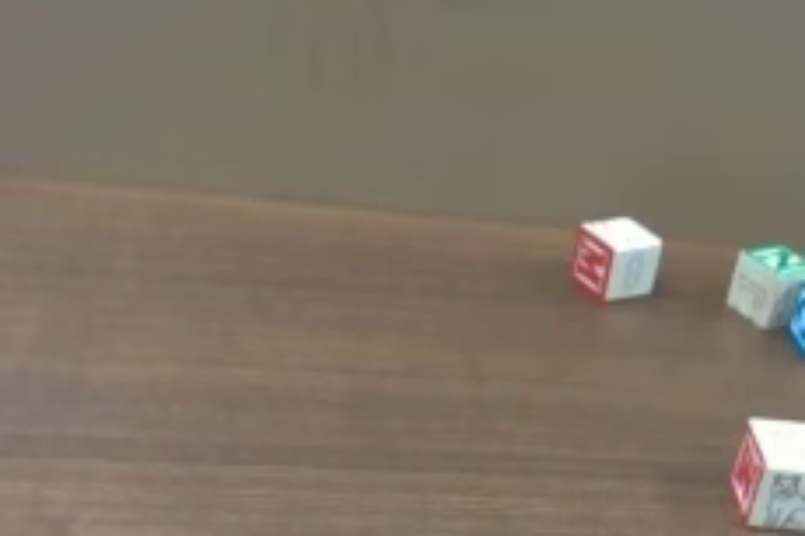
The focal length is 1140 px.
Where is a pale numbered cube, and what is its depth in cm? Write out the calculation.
Position in the image: (617, 246)
Endpoints: (572, 259), (659, 259)
Span in pixels = 659 - 572 = 87 px
Physical span ~ 4.4 cm
Depth = focal length * physical span / span in pixels = 1140 * 4.4 / 87 = 57.7 cm
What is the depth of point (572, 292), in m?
0.582
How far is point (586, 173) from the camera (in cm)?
63.2
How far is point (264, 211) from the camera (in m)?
0.621
